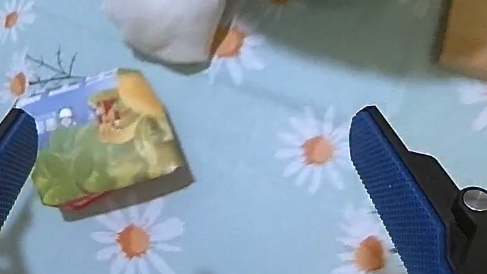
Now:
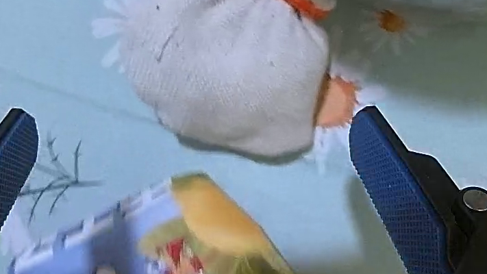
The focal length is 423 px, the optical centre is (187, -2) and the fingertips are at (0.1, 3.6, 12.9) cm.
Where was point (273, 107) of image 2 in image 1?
[176, 27]
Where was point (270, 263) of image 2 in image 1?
[160, 123]
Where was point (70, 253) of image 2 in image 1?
[50, 99]
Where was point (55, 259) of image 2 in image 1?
[40, 101]
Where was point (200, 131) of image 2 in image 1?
[137, 40]
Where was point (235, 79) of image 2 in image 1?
[157, 9]
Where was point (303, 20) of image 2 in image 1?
out of view
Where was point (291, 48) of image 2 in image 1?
out of view
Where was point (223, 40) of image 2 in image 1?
out of view
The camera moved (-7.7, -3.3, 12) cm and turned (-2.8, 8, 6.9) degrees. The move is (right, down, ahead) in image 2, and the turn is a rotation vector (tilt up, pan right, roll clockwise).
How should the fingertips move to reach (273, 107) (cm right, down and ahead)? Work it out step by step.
In image 1: (176, 27)
Lens distortion: small
Corrected for the turn = (176, 27) rotated by (2.8, -8, -6.9) degrees = (119, 11)
Shift in x = 119 - 273 = -154 px
Pixels from centre = 119 - 187 = -68 px
Depth = (focal length × move right - pixels from centre × move ahead) / shift = (423 × (-7.7) - (-68) × 12) / (-154) = (-3257.1 - (-816)) / (-154) = -2441.1 / (-154) = 15.9 cm
Right of the camera ≈ 3.3 cm
Down from the camera ≈ 4.2 cm
Offset = (right, down, depth) - fingertips = (3.3, 4.2, 15.9) - (0.1, 3.6, 12.9) = (3.2, 0.6, 3.0) cm
If I closed now, would that point be between the fingertips? no
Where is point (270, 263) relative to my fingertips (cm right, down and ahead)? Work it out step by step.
In image 1: (160, 123)
Lens distortion: too large to triangulate
Estimated depth ≈ 14.0 cm
Right of the camera ≈ 3.3 cm
Down from the camera ≈ 10.4 cm
Offset = (right, down, depth) - fingertips = (3.3, 10.4, 14.0) - (0.1, 3.6, 12.9) = (3.2, 6.8, 1.1) cm
If I closed now, would that point be between the fingertips? no
